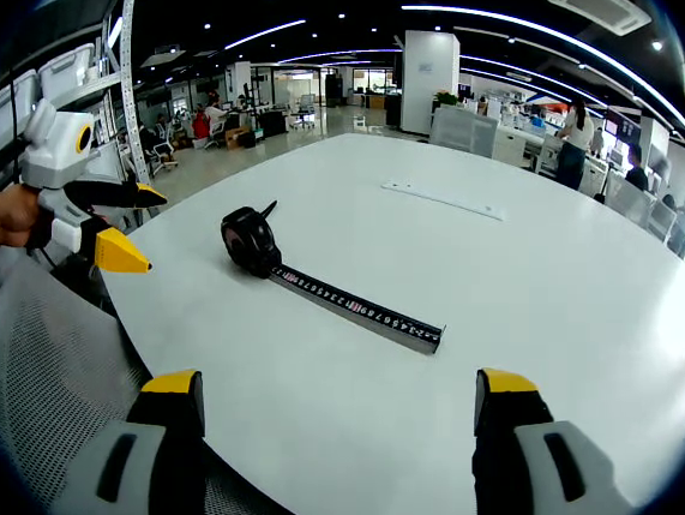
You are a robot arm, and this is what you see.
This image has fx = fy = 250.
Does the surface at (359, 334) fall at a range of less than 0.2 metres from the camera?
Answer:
Nope.
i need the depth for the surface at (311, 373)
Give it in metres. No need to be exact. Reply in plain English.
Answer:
In this image, the depth of the surface at (311, 373) is roughly 0.23 metres.
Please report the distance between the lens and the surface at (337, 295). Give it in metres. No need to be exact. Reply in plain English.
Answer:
From where the picture was taken, the surface at (337, 295) is about 0.30 metres away.
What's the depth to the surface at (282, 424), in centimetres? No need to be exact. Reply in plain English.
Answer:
Along the camera's viewing axis, the surface at (282, 424) is 19 centimetres out.
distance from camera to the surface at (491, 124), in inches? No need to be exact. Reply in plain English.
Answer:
The z-distance from the camera to the surface at (491, 124) is 51 inches.
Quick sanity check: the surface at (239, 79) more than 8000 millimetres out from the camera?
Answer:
Nope.
